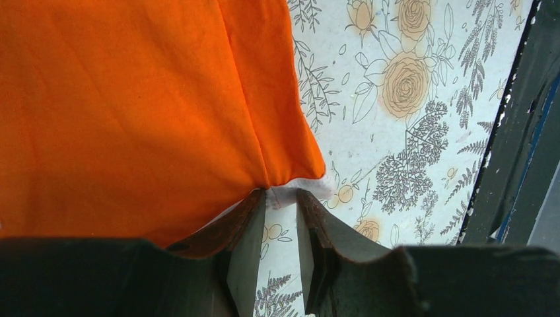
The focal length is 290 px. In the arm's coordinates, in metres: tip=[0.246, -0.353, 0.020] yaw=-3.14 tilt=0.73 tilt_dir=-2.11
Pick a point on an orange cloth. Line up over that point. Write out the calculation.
Orange cloth: pixel (154, 125)
Where the gripper would land: (273, 194)
Gap right in the picture ≈ -0.055 m
Gap up in the picture ≈ 0.041 m
Picture right, in the arm's axes = (cos(yaw), sin(yaw)) = (cos(-3.14), sin(-3.14)) = (-1.000, -0.002)
Picture up, in the arm's axes = (-sin(yaw), cos(yaw)) = (0.002, -1.000)
Move = gap right · picture right + gap up · picture up = -0.055 · (-1.000, -0.002) + 0.041 · (0.002, -1.000) = (0.055, -0.041) m
Goal = tip + move = (0.246, -0.353) + (0.055, -0.041) = (0.301, -0.394) m
Distance to move = √(0.055² + (-0.041)²) = 0.069 m
Lined up before moving (within 0.02 m)? 0.069 ≥ 0.02, so no
